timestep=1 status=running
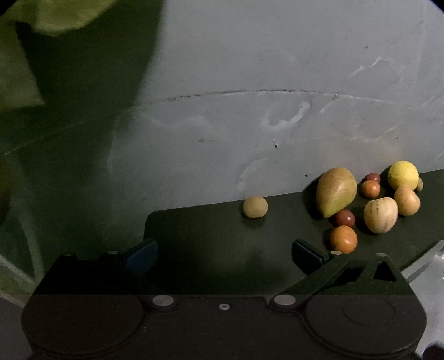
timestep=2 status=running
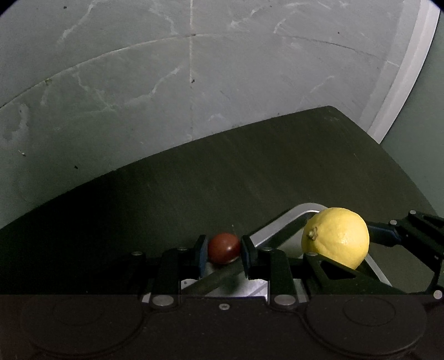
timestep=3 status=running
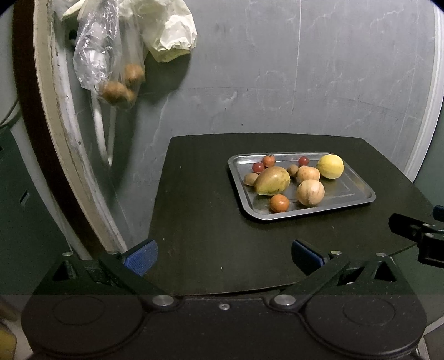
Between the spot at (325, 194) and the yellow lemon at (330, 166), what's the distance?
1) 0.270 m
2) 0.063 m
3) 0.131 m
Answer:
2) 0.063 m
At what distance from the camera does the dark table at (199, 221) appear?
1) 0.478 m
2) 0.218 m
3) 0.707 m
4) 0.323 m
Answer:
4) 0.323 m
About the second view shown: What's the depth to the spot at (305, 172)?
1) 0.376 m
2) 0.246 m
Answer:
2) 0.246 m
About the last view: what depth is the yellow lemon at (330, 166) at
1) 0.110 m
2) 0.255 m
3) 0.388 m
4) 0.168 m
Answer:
3) 0.388 m
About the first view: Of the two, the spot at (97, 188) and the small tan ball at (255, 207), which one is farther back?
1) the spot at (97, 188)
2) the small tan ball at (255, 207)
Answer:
1) the spot at (97, 188)
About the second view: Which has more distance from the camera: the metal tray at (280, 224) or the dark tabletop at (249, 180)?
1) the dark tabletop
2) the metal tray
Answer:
1) the dark tabletop
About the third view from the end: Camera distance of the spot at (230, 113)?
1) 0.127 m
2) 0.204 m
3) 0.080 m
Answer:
2) 0.204 m
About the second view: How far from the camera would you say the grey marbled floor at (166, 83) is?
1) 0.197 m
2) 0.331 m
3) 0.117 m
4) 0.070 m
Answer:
1) 0.197 m
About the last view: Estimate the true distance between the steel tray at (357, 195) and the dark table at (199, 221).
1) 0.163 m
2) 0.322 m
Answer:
2) 0.322 m
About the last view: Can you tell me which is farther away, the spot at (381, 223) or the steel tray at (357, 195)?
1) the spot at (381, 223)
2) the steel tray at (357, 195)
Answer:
2) the steel tray at (357, 195)
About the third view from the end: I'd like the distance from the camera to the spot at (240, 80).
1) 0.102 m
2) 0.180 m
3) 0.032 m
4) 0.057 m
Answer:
2) 0.180 m
